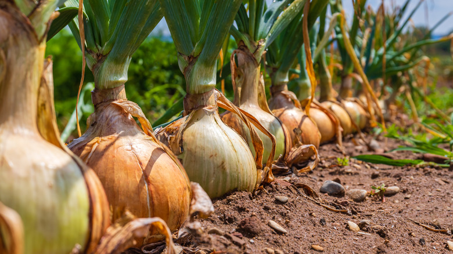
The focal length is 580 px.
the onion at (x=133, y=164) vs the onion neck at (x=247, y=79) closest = onion
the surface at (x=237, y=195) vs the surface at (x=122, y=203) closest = surface at (x=122, y=203)
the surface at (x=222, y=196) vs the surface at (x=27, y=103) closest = surface at (x=27, y=103)
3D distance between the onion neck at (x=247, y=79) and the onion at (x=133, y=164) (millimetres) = 201
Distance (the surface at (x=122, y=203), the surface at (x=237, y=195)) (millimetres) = 98
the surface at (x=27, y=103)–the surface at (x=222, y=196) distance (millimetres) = 165
